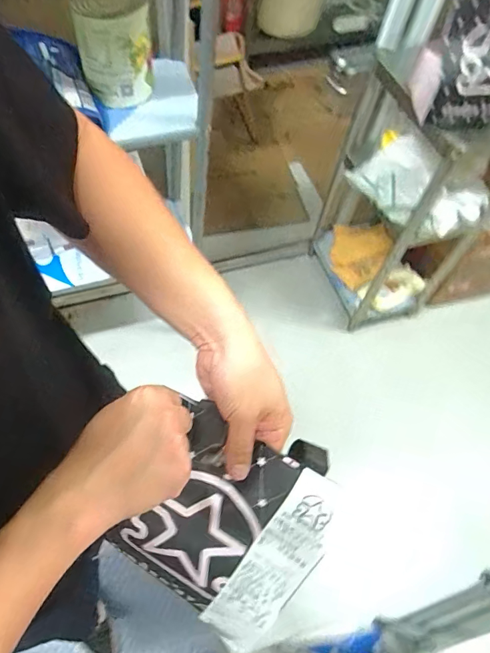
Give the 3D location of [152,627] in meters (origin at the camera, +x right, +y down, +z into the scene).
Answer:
(-0.274, 0.886, 1.148)

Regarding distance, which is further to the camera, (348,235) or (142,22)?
(348,235)

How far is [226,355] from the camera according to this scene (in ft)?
1.259

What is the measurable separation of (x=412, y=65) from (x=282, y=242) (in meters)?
0.806

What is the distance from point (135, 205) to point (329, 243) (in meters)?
1.486

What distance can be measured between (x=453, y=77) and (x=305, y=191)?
100.6cm

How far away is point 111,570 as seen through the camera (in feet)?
3.920

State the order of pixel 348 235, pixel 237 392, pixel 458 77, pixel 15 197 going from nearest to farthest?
1. pixel 15 197
2. pixel 237 392
3. pixel 458 77
4. pixel 348 235

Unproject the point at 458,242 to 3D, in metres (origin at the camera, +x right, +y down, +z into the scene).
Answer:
(0.627, -0.233, 1.499)

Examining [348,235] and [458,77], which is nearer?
[458,77]

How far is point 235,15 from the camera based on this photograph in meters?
2.361

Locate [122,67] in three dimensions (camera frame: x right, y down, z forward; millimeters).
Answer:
(-262, -514, 944)

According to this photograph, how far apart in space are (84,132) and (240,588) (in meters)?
0.441

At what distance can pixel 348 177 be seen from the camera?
140.2cm

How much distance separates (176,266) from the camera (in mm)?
402

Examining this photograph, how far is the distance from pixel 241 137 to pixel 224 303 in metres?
2.022

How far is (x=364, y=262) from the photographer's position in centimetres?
174.5

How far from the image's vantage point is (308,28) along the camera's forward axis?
2484mm

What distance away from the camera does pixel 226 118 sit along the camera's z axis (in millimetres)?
2222

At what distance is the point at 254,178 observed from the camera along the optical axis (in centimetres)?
214.8

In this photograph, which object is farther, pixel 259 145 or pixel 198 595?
pixel 259 145

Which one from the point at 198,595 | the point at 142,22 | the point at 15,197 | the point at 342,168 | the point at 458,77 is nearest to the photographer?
the point at 15,197

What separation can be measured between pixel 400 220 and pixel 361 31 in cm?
156.0
